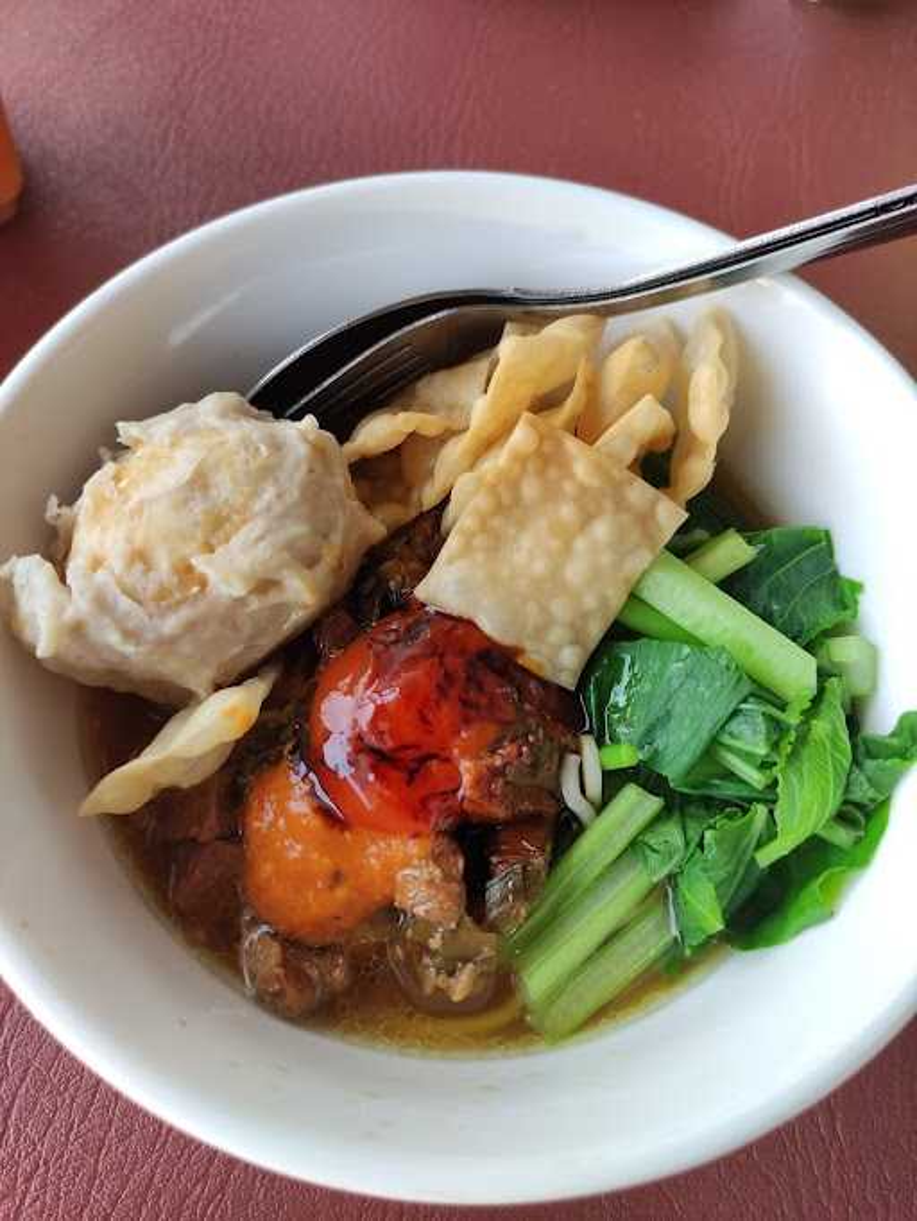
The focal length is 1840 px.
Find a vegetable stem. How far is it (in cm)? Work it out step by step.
Location: (728, 627)
Endpoints: (647, 570), (814, 690)
Size in the image = sqrt((814 - 647)^2 + (690 - 570)^2) = 206 px
True size: about 4.1 cm
Distance = focal length * true size / size in the image = 1840 * 4.1 / 206 = 36.6 cm
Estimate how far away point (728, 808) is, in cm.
36.6
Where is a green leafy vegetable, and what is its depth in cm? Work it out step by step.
Location: (812, 776)
Endpoints: (772, 863), (840, 683)
Size in the image = sqrt((840 - 772)^2 + (863 - 683)^2) = 192 px
True size: about 3.7 cm
Distance = focal length * true size / size in the image = 1840 * 3.7 / 192 = 35.5 cm
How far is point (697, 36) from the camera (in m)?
0.488
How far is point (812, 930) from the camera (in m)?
0.348
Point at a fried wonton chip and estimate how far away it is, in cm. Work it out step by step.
Location: (548, 550)
Endpoints: (491, 636), (606, 457)
Size in the image = sqrt((606 - 491)^2 + (636 - 457)^2) = 213 px
True size: about 4.2 cm
Distance = focal length * true size / size in the image = 1840 * 4.2 / 213 = 36.3 cm
